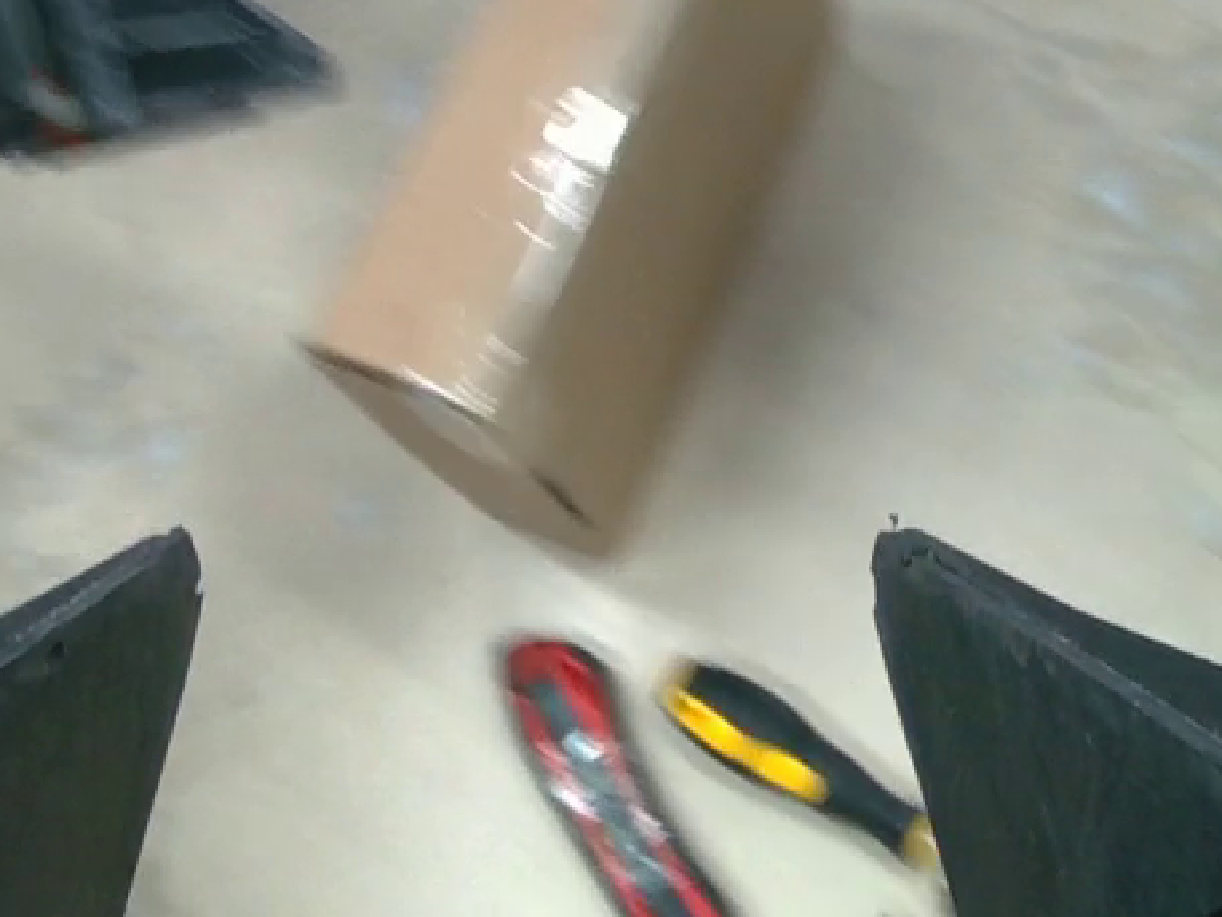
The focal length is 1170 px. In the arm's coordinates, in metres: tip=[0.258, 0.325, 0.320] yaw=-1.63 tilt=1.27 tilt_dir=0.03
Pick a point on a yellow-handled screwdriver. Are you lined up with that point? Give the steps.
Yellow-handled screwdriver: pixel (739, 720)
Going straight down, the gripper lands at: (766, 734)
Offset right in the picture: about -0.009 m
Offset up in the picture: about 0.005 m
Picture right, in the arm's axes = (cos(yaw), sin(yaw)) = (cos(-1.63), sin(-1.63)) = (-0.059, -0.998)
Picture up, in the arm's axes = (-sin(yaw), cos(yaw)) = (0.998, -0.059)
Move = offset right * picture right + offset up * picture up = -0.009 * (-0.059, -0.998) + 0.005 * (0.998, -0.059) = (0.006, 0.009) m
Target = tip + move = (0.258, 0.325) + (0.006, 0.009) = (0.264, 0.334) m
Length of the move = sqrt(0.006^2 + 0.009^2) = 0.011 m
Lined up (within 0.02 m)? 0.011 < 0.02, so yes
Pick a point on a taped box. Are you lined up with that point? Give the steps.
Taped box: pixel (509, 340)
Going straight down, the gripper lands at: (766, 734)
Offset right in the picture: about -0.044 m
Offset up in the picture: about 0.086 m
Picture right, in the arm's axes = (cos(yaw), sin(yaw)) = (cos(-1.63), sin(-1.63)) = (-0.059, -0.998)
Picture up, in the arm's axes = (-sin(yaw), cos(yaw)) = (0.998, -0.059)
Move = offset right * picture right + offset up * picture up = -0.044 * (-0.059, -0.998) + 0.086 * (0.998, -0.059) = (0.088, 0.039) m
Target = tip + move = (0.258, 0.325) + (0.088, 0.039) = (0.346, 0.364) m
Length of the move = sqrt(0.088^2 + 0.039^2) = 0.096 m
Lined up (within 0.02 m)? 0.096 >= 0.02, so no
